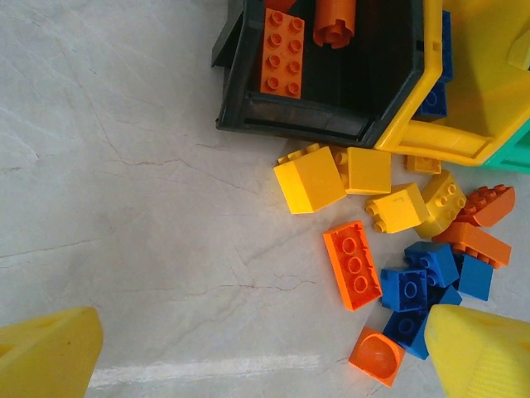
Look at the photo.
Can you tell me which way the gripper should slide sideways to avoid the orange brick @ (489, 205)?

Left

With respect to the picture, does the yellow brick @ (308, 176) head down or up to reach the orange lego @ (346, 244)?

Down

Is the gripper located left or right of the yellow brick @ (308, 176) in the camera view?

Left

As the camera sees it, how much left or right, up or down, and forward or back does the orange lego @ (346, 244) need to travel to get to the orange brick @ (489, 205)?

Right 0.14 m; up 0.03 m; forward 0.03 m

Would advancing the gripper 0.07 m along its pointing direction carry the fingertips beyond the point level with the yellow brick @ (308, 176)? Write 1 for yes and 0 for no.

0

